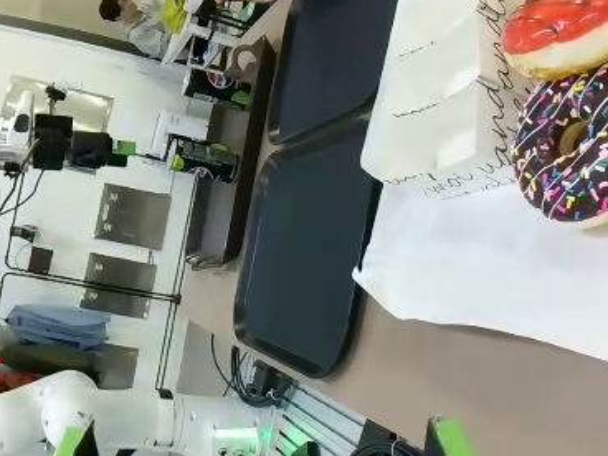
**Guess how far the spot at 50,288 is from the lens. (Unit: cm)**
411 cm

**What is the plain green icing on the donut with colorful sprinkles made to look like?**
The icing is dark brown, not green.

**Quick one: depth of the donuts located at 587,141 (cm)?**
28 cm

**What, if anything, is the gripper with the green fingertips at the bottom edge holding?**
Nothing.

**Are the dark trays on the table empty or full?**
The dark trays are empty.

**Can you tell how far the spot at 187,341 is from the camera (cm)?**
449 cm

